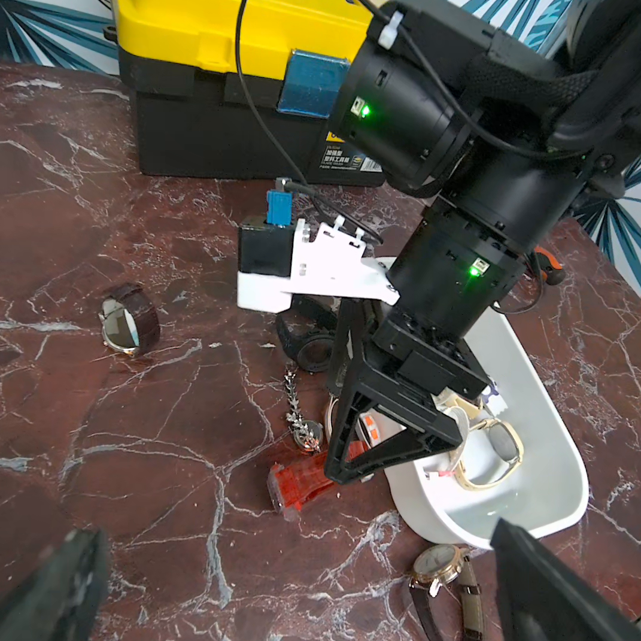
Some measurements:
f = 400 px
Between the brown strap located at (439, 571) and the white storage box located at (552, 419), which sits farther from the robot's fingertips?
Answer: white storage box
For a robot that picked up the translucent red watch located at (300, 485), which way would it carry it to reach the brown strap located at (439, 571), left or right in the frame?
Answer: right
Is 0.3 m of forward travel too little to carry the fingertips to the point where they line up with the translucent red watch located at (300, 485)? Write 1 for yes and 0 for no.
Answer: 0
